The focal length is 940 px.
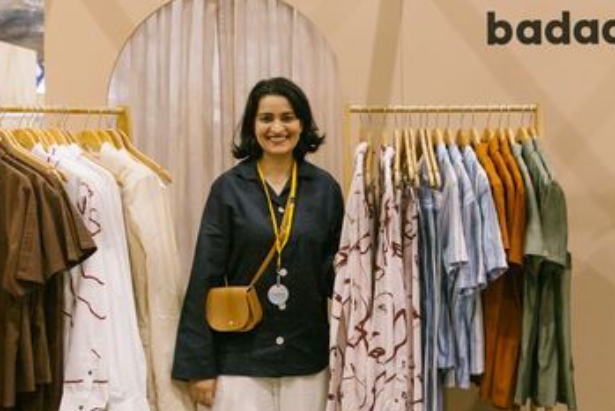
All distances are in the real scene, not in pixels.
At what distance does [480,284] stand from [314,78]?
131cm

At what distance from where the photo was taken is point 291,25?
146 inches

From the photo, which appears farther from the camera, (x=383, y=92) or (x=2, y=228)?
(x=383, y=92)

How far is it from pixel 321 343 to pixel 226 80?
1262mm

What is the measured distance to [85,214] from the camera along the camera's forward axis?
2966mm

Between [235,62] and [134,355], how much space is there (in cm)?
134

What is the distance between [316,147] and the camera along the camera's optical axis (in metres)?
3.22

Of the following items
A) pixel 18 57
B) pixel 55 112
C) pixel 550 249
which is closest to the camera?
pixel 550 249

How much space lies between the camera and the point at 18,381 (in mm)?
2801

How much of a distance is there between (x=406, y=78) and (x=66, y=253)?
60.0 inches

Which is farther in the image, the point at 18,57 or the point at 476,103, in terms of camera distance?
the point at 18,57

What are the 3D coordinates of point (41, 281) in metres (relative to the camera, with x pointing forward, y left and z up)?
(2.73, 0.75, -0.22)

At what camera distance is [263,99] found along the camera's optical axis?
10.2 ft

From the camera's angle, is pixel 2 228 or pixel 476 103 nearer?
pixel 2 228

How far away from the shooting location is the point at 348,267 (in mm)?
2890

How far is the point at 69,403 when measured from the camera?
9.36 ft

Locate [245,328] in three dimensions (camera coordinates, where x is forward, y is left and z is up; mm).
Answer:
(2974, 191, -389)

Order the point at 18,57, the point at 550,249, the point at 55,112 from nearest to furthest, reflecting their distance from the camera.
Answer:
the point at 550,249 < the point at 55,112 < the point at 18,57

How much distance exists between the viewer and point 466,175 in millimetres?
2866

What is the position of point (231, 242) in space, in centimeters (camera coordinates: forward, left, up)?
(309, 24, -12)

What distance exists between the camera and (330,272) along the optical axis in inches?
122

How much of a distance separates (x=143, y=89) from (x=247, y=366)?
4.31 ft

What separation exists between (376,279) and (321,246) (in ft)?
0.97
